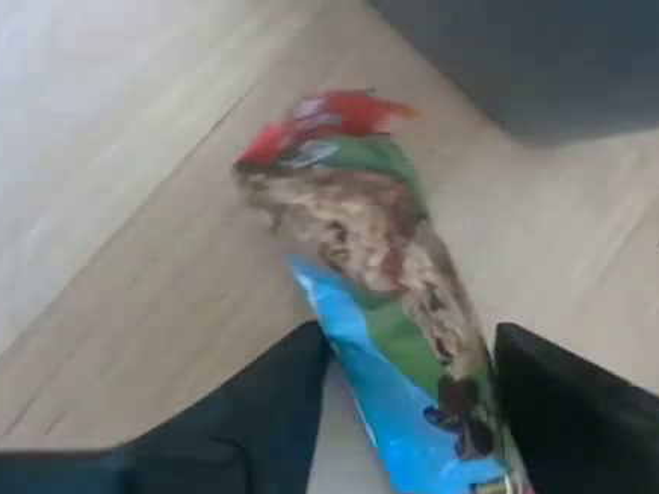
The wrapper at (404, 379) is located 0.8 inches from the end effector's fingertips.
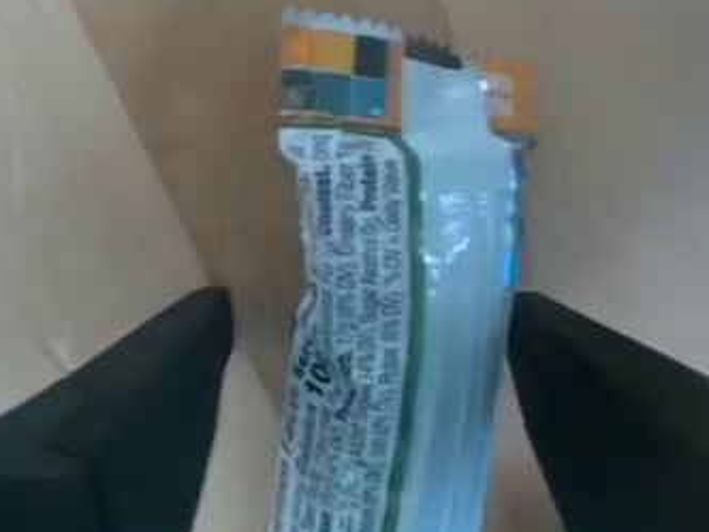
The silver-white granola bar is located 1.2 inches from the end effector's fingertips.
